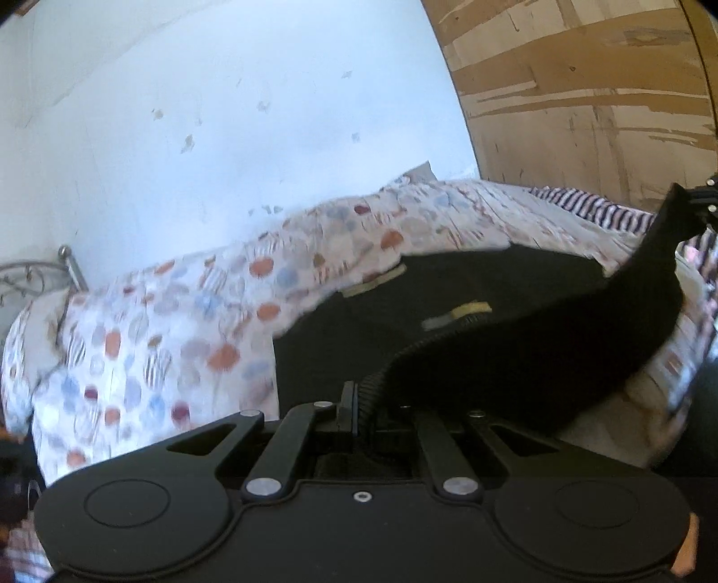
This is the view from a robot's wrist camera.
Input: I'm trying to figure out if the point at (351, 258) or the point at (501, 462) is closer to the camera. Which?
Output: The point at (501, 462)
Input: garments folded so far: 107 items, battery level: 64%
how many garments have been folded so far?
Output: 107 items have been folded so far.
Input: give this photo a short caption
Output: dark garment on a spotted bedspread
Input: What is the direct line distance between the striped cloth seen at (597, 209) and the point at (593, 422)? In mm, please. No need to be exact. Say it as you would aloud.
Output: Six hundred ninety-five millimetres
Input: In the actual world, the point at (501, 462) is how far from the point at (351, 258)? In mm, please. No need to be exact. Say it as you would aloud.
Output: Seven hundred eight millimetres
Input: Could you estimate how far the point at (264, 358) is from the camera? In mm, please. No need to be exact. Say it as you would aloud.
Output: Five hundred forty-six millimetres
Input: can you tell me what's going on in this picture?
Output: a gripper is reaching over a bed with a colourful spotted cover, where a dark piece of clothing is spread out near a scuffed pale wall.
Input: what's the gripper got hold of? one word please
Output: garment
